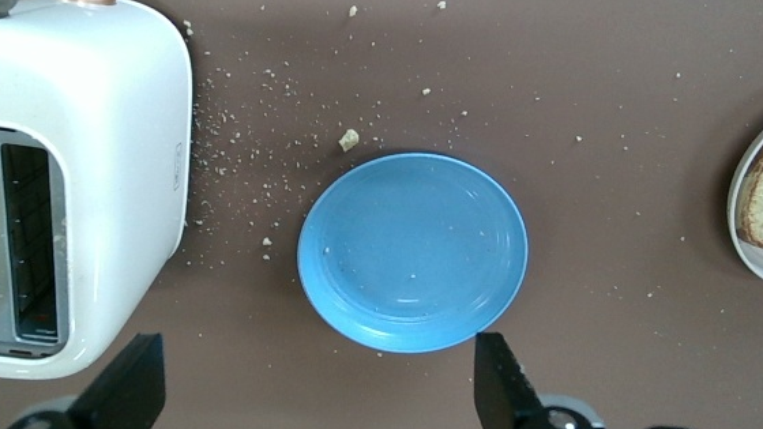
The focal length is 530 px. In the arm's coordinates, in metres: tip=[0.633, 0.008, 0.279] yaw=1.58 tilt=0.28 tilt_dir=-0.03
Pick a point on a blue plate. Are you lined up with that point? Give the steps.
Blue plate: pixel (414, 244)
Spot straight below the gripper: (343, 95)
Gap right in the picture ~ 0.060 m
Gap up in the picture ~ -0.136 m
Picture right, in the arm's axes = (cos(yaw), sin(yaw)) = (cos(1.58), sin(1.58)) = (-0.009, 1.000)
Picture up, in the arm's axes = (-sin(yaw), cos(yaw)) = (-1.000, -0.009)
Move = gap right * picture right + gap up * picture up = 0.060 * (-0.009, 1.000) + (-0.136) * (-1.000, -0.009) = (0.135, 0.061) m
Goal = tip + move = (0.633, 0.008) + (0.135, 0.061) = (0.768, 0.069) m
Distance to move = sqrt(0.135**2 + 0.061**2) = 0.148 m
Lined up (within 0.02 m)? 0.148 >= 0.02, so no
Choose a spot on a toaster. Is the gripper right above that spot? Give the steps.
Toaster: pixel (64, 94)
Spot straight below the gripper: (343, 95)
Gap right in the picture ~ -0.137 m
Gap up in the picture ~ 0.049 m
Picture right, in the arm's axes = (cos(yaw), sin(yaw)) = (cos(1.58), sin(1.58)) = (-0.009, 1.000)
Picture up, in the arm's axes = (-sin(yaw), cos(yaw)) = (-1.000, -0.009)
Move = gap right * picture right + gap up * picture up = -0.137 * (-0.009, 1.000) + 0.049 * (-1.000, -0.009) = (-0.048, -0.137) m
Goal = tip + move = (0.633, 0.008) + (-0.048, -0.137) = (0.585, -0.129) m
Distance to move = sqrt((-0.048)**2 + (-0.137)**2) = 0.145 m
Lined up (within 0.02 m)? 0.145 >= 0.02, so no
